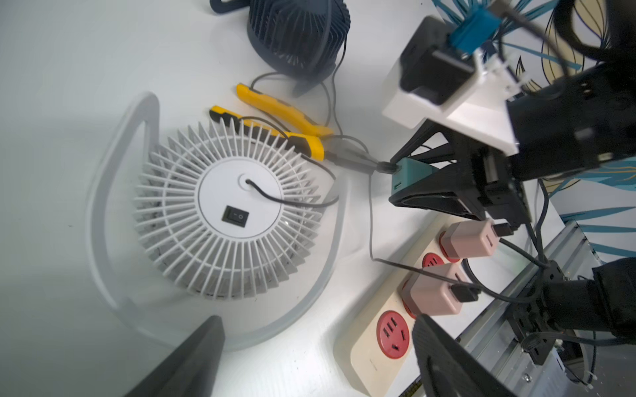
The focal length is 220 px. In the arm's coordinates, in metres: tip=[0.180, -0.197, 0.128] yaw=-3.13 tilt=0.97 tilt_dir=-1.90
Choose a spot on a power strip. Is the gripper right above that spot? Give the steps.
Power strip: pixel (365, 354)
Where the gripper would land: (257, 314)
Offset right in the image ≈ 0.088 m
Offset up in the image ≈ -0.029 m
Image right, in the arm's axes = (cos(yaw), sin(yaw)) = (cos(-3.13), sin(-3.13)) = (-1.000, -0.012)
Image up, in the arm's axes = (-sin(yaw), cos(yaw)) = (0.012, -1.000)
Move = offset right · image right + offset up · image up = 0.088 · (-1.000, -0.012) + (-0.029) · (0.012, -1.000) = (-0.088, 0.028) m
Target = tip + move = (0.180, -0.197) + (-0.088, 0.028) = (0.092, -0.169) m
Length of the move = √((-0.088)² + 0.028²) = 0.092 m
Lined up (within 0.02 m)? 0.092 ≥ 0.02, so no
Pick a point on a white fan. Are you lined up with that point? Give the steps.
White fan: pixel (237, 219)
Where the gripper would land: (257, 314)
Offset right in the image ≈ -0.033 m
Offset up in the image ≈ 0.054 m
Image right, in the arm's axes = (cos(yaw), sin(yaw)) = (cos(-3.13), sin(-3.13)) = (-1.000, -0.012)
Image up, in the arm's axes = (-sin(yaw), cos(yaw)) = (0.012, -1.000)
Move = offset right · image right + offset up · image up = -0.033 · (-1.000, -0.012) + 0.054 · (0.012, -1.000) = (0.034, -0.054) m
Target = tip + move = (0.180, -0.197) + (0.034, -0.054) = (0.214, -0.251) m
Length of the move = √(0.034² + (-0.054)²) = 0.064 m
Lined up (within 0.02 m)? 0.064 ≥ 0.02, so no
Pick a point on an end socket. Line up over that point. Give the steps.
End socket: pixel (394, 335)
Where the gripper would land: (257, 314)
Offset right in the image ≈ 0.119 m
Offset up in the image ≈ -0.017 m
Image right, in the arm's axes = (cos(yaw), sin(yaw)) = (cos(-3.13), sin(-3.13)) = (-1.000, -0.012)
Image up, in the arm's axes = (-sin(yaw), cos(yaw)) = (0.012, -1.000)
Move = offset right · image right + offset up · image up = 0.119 · (-1.000, -0.012) + (-0.017) · (0.012, -1.000) = (-0.119, 0.016) m
Target = tip + move = (0.180, -0.197) + (-0.119, 0.016) = (0.061, -0.181) m
Length of the move = √((-0.119)² + 0.016²) = 0.120 m
Already lined up (within 0.02 m)? 0.120 ≥ 0.02, so no
